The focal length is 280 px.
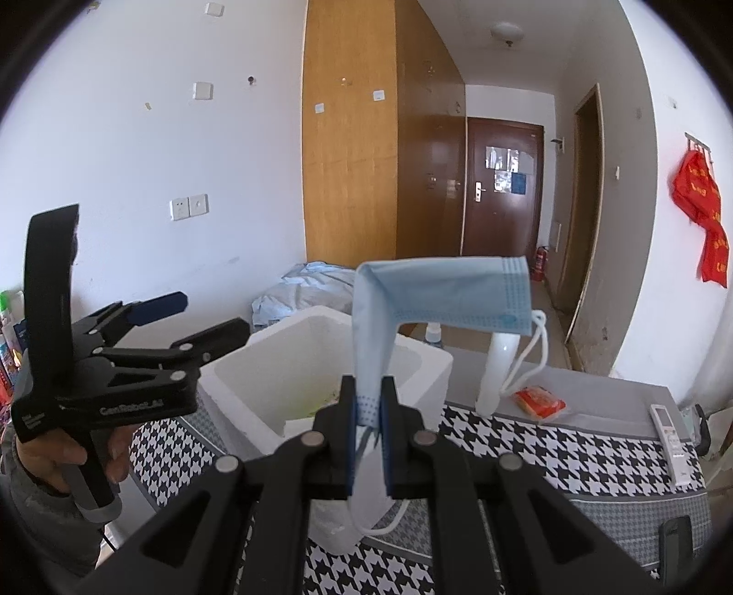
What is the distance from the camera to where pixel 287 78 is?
43.59 inches

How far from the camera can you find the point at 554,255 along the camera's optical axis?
262.9 cm

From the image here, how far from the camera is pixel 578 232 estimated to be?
1960 mm

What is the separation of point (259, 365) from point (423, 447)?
0.23 m

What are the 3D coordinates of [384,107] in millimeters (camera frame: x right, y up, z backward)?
(88, 1011, -1123)

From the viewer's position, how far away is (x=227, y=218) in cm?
111.6

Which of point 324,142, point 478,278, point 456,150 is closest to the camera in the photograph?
point 478,278

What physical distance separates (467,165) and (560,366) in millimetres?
2769

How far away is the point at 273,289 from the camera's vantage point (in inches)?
56.56

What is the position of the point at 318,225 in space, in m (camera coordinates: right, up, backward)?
(-0.282, 0.504, -1.576)

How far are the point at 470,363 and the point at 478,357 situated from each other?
0.03 m

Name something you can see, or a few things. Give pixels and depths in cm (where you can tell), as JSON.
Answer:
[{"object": "blue face mask", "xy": [440, 293], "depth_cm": 12.9}, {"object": "white remote", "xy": [671, 444]}, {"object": "red snack packet", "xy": [541, 403], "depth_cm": 34.9}, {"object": "box", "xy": [238, 380], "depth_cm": 24.9}]

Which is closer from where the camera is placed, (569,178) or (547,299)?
(569,178)

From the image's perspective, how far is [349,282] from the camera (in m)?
1.44

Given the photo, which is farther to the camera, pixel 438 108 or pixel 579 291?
pixel 579 291

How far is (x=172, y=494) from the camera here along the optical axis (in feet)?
0.75

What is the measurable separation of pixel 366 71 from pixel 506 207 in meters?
2.78

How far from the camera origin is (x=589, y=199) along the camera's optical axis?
69.36 inches
